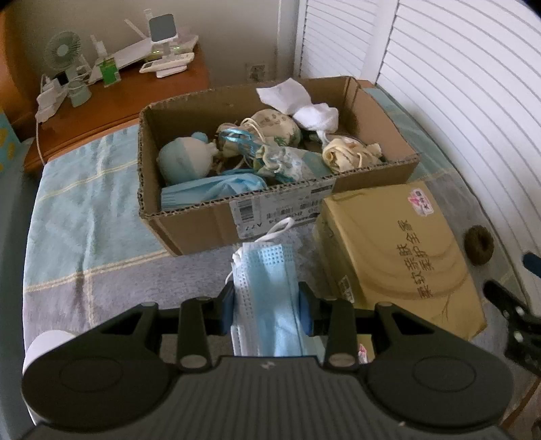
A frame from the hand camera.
Input: The point at (110, 297) is how far from the camera? Tell me briefly.
Output: Close to 187 mm.
Input: Do you think the point at (431, 296) or the point at (102, 309) is closer to the camera? Tell me briefly.
Output: Going with the point at (431, 296).
Input: Which is further into the scene, the point at (169, 155) or the point at (103, 49)? Tell me briefly.
Output: The point at (103, 49) is the more distant one.
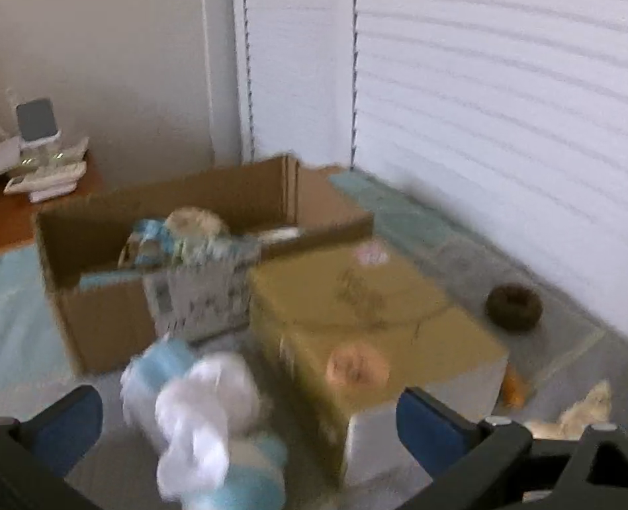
Input: The point at (623, 403) is how far from the camera? Tell me briefly.
Output: Close to 268 mm.
Input: Do you think the point at (562, 78) or the point at (2, 190) is closer to the camera? Tell me briefly.
Output: Going with the point at (562, 78).
Input: Which is further into the scene, the point at (413, 36) or the point at (68, 53)? Tell me briefly.
Output: The point at (68, 53) is the more distant one.
